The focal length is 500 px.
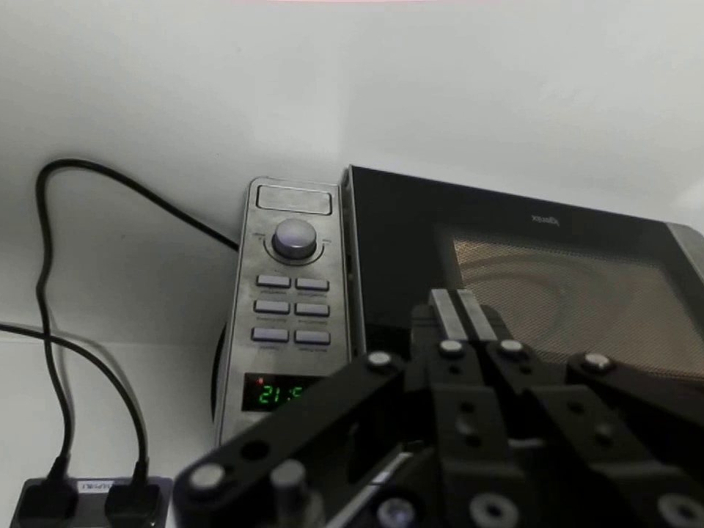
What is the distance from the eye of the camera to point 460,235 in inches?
15.64

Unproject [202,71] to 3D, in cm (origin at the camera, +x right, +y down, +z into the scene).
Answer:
(-10.8, -13.9, 36.3)

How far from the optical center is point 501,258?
1.289 ft

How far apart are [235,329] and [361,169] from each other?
17.8cm

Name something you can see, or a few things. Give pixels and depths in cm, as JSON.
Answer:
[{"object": "power lead", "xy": [46, 246], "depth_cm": 48.3}]

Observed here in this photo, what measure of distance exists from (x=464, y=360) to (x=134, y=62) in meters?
0.338

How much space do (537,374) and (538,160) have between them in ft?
1.203

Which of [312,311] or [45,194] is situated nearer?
[312,311]

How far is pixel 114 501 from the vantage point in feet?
1.646

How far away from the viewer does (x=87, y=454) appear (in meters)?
0.540

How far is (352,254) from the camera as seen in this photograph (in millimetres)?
373

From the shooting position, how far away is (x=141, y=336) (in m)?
0.619

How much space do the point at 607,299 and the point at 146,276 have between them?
44.1 cm

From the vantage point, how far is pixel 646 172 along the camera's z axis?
1.513 ft

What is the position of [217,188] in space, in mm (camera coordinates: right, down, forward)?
(-119, -67, 444)

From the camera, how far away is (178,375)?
618 mm

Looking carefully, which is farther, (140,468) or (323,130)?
(140,468)

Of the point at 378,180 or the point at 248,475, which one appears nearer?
the point at 248,475
